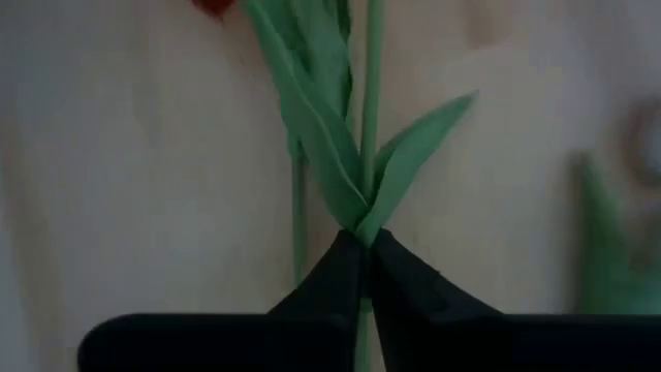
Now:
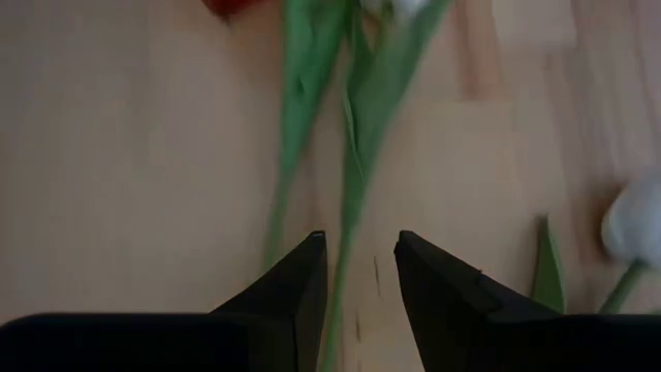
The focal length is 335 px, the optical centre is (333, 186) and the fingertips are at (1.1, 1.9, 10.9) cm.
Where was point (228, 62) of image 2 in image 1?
[228, 60]
